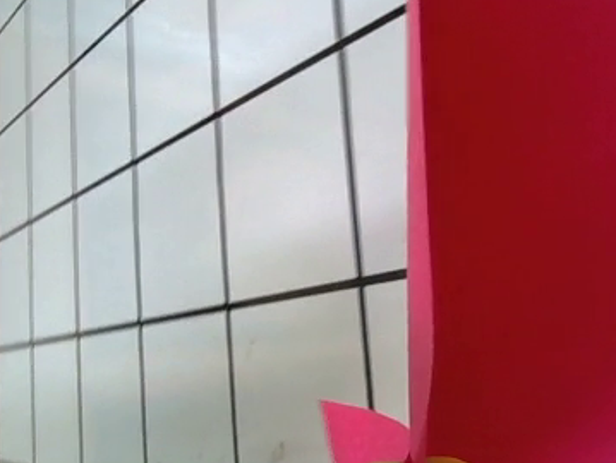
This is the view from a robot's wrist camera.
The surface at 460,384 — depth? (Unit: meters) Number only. 0.225
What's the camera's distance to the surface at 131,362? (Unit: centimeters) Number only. 43.1
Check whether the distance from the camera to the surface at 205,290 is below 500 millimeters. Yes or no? yes
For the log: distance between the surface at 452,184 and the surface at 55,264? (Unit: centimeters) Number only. 39.6
